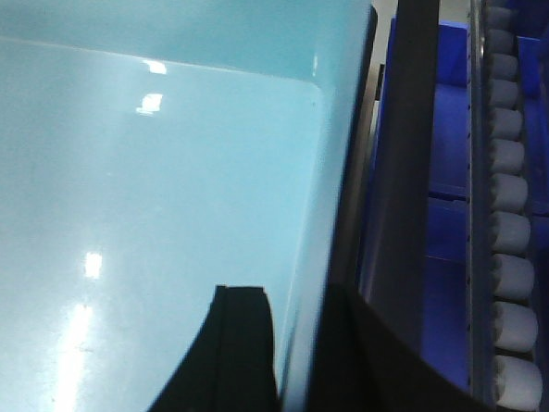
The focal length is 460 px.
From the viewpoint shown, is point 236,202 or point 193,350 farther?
point 236,202

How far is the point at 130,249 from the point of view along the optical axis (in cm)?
21.3

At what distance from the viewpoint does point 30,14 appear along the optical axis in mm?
215

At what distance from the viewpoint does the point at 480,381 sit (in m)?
0.296

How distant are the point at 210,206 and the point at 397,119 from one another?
192 mm

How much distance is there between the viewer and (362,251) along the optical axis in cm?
29.3

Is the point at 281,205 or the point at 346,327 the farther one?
the point at 281,205

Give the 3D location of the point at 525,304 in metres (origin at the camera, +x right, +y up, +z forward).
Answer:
(0.169, -0.066, 0.310)

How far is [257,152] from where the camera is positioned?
0.221 metres

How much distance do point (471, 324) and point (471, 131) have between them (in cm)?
17.8

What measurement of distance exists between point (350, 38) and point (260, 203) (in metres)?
0.091

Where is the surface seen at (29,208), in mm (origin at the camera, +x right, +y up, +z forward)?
(-108, -1, 204)

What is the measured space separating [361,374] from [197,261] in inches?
5.94

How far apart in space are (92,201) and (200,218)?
0.049 metres

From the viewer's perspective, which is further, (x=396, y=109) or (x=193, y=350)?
(x=396, y=109)

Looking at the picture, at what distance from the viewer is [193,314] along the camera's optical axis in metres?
0.218

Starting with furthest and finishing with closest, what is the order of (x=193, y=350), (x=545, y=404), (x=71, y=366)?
(x=545, y=404) → (x=71, y=366) → (x=193, y=350)

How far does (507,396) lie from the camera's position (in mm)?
282

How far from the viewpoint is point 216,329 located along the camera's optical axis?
0.298 ft

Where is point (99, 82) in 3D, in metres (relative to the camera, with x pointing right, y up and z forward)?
(-0.083, 0.059, 0.218)

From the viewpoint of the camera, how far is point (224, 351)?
0.084 metres

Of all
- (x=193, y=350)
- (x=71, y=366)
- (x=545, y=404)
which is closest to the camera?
(x=193, y=350)

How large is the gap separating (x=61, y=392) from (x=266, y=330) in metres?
0.149
